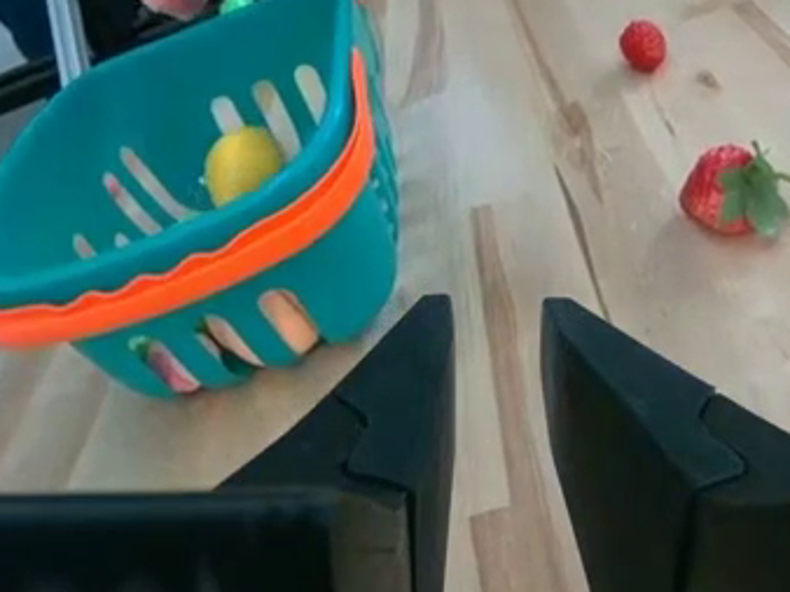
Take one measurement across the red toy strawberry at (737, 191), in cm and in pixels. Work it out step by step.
Physical span ≈ 3.8 cm
Edges: (697, 161), (781, 224)
Span in pixels = √((781 - 697)² + (224 - 161)²) = 105 px
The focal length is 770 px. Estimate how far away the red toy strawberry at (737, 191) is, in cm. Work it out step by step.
Depth = focal length × physical span / span in pixels = 770 × 3.8 / 105 = 27.9 cm
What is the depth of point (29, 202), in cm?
33.8
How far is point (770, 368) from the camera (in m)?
0.241
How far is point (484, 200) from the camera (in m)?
0.364
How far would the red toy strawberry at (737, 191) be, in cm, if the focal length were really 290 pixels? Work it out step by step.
Depth = focal length × physical span / span in pixels = 290 × 3.8 / 105 = 10.5 cm
